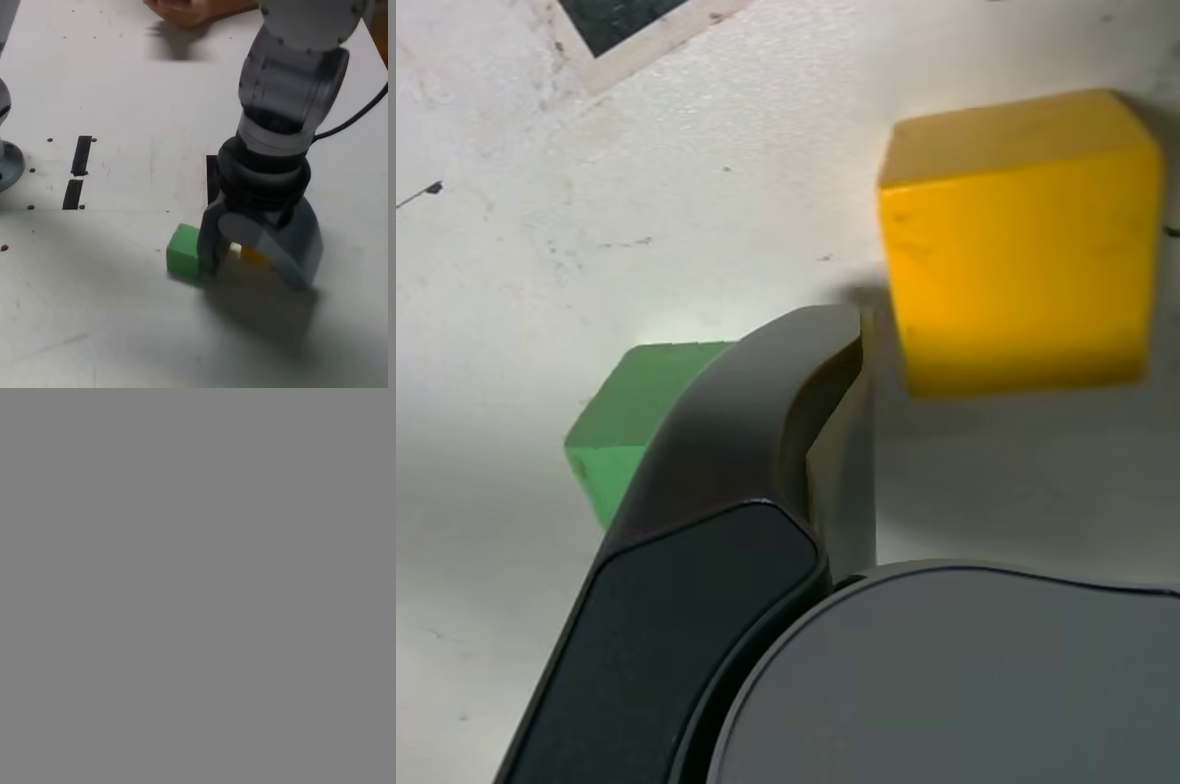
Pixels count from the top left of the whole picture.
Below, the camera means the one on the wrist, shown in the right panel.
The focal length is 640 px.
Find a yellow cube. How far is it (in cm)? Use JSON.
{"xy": [1017, 245], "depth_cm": 10.0}
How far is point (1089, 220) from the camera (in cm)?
9.6
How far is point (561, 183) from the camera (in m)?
0.140
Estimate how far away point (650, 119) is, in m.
0.129
